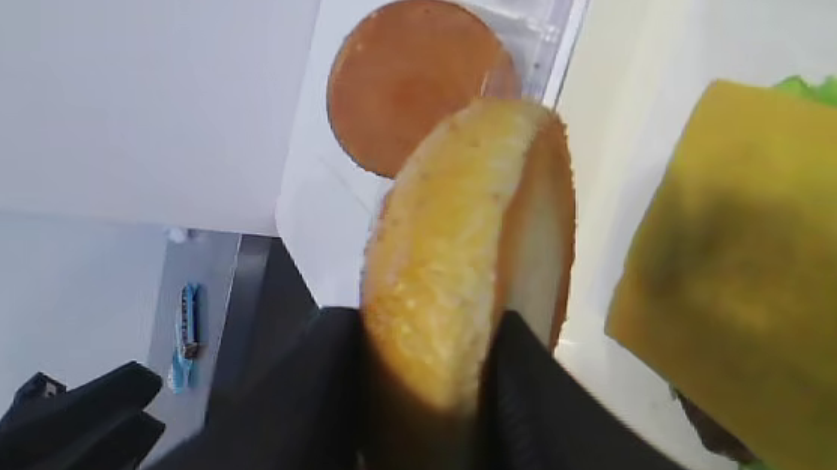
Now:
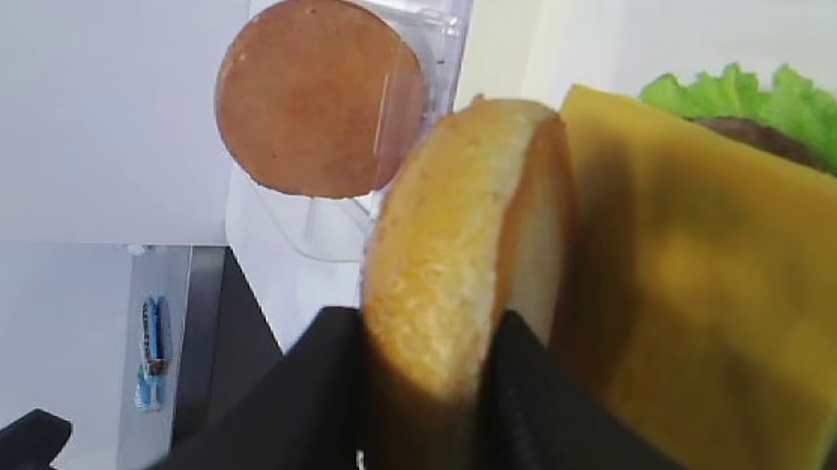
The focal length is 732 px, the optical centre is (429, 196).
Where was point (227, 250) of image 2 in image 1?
[275, 240]
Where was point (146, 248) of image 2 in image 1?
[187, 234]
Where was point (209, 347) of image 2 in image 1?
[247, 335]
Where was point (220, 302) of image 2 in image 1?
[262, 291]
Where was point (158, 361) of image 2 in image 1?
[195, 344]
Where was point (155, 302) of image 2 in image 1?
[194, 288]
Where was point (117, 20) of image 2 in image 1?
[195, 13]
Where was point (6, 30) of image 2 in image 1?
[91, 14]
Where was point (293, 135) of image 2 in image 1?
[396, 124]
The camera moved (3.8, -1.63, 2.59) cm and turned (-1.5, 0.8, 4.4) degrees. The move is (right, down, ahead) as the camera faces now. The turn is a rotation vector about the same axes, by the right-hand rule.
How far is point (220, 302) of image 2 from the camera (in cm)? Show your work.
Same point in image 1: (262, 291)
Lens distortion: small
Without the rotation = (262, 291) rotated by (1.5, -0.8, -4.4) degrees = (259, 285)
Parallax in x = 259 - 220 = 39 px
Pixels from centre = 259 - 429 = -170 px
Depth = (focal length · move right - pixels from centre · move ahead) / parallax = (732 · 3.8 - (-170) · 2.59) / 39 = (2781.6 - (-440.3)) / 39 = 3221.9 / 39 = 82.6 cm
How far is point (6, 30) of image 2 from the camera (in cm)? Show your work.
Same point in image 1: (91, 14)
Lens distortion: small
Without the rotation = (91, 14) rotated by (1.5, -0.8, -4.4) degrees = (62, 20)
Parallax in x = 62 - 6 = 56 px
Pixels from centre = 62 - 429 = -367 px
Depth = (focal length · move right - pixels from centre · move ahead) / parallax = (732 · 3.8 - (-367) · 2.59) / 56 = (2781.6 - (-950.53)) / 56 = 3732.13 / 56 = 66.6 cm
